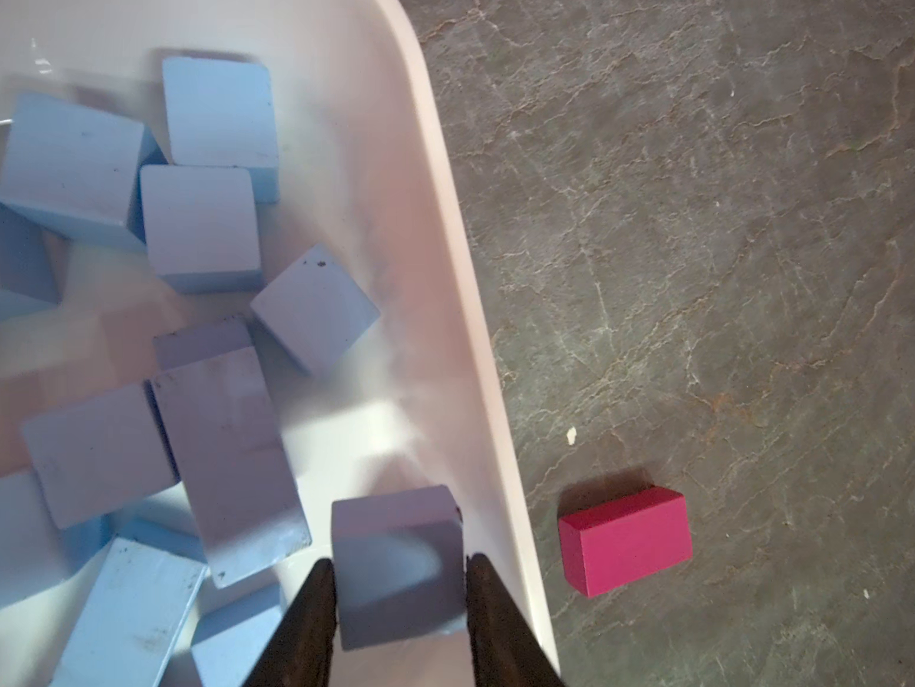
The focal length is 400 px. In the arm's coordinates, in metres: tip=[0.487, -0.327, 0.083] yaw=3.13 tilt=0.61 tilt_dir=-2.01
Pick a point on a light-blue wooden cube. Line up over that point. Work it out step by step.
Light-blue wooden cube: at (391, 527)
Spot straight below the gripper: (401, 575)
Gap right in the image ~ -0.004 m
Gap up in the image ~ 0.013 m
Image right, in the arm's axes = (cos(yaw), sin(yaw)) = (cos(3.13), sin(3.13)) = (-1.000, 0.012)
Image up, in the arm's axes = (-sin(yaw), cos(yaw)) = (-0.012, -1.000)
Move = gap right * image right + gap up * image up = -0.004 * (-1.000, 0.012) + 0.013 * (-0.012, -1.000) = (0.004, -0.013) m
Target = tip + move = (0.487, -0.327) + (0.004, -0.013) = (0.491, -0.340) m
Distance to move = sqrt(0.004**2 + (-0.013)**2) = 0.014 m
Lined up before the move (within 0.02 m)? 0.014 < 0.02, so yes
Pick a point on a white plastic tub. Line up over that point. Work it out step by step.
White plastic tub: at (451, 244)
Spot straight below the gripper: (401, 575)
Gap right in the image ~ 0.013 m
Gap up in the image ~ 0.076 m
Image right, in the arm's axes = (cos(yaw), sin(yaw)) = (cos(3.13), sin(3.13)) = (-1.000, 0.012)
Image up, in the arm's axes = (-sin(yaw), cos(yaw)) = (-0.012, -1.000)
Move = gap right * image right + gap up * image up = 0.013 * (-1.000, 0.012) + 0.076 * (-0.012, -1.000) = (-0.014, -0.076) m
Target = tip + move = (0.487, -0.327) + (-0.014, -0.076) = (0.473, -0.403) m
Distance to move = sqrt((-0.014)**2 + (-0.076)**2) = 0.077 m
Lined up before the move (within 0.02 m)? 0.077 >= 0.02, so no
